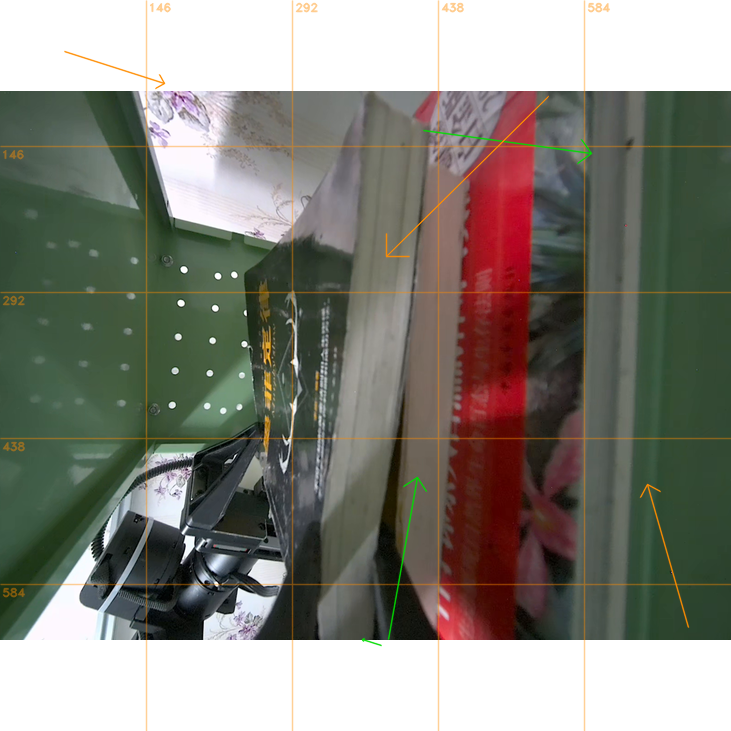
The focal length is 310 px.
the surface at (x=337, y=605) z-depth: 78 millimetres
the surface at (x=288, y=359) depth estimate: 134 millimetres
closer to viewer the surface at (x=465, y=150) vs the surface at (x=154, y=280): the surface at (x=465, y=150)
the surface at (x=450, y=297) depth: 86 millimetres
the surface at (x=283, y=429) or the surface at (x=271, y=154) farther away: the surface at (x=271, y=154)
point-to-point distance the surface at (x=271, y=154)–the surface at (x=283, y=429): 260 millimetres
